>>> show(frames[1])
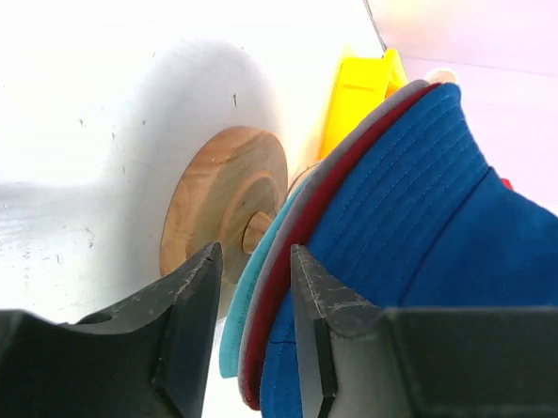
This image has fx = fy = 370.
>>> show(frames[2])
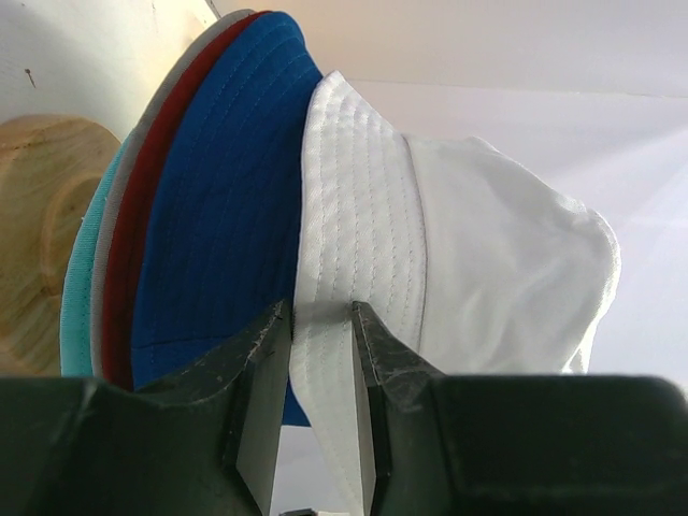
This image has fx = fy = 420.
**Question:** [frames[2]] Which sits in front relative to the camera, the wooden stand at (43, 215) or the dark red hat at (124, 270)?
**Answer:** The dark red hat

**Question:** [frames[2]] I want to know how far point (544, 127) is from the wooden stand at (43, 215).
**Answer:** ~87.5 cm

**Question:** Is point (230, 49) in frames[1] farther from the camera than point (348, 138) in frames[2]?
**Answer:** Yes

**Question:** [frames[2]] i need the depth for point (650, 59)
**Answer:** ~71.9 cm

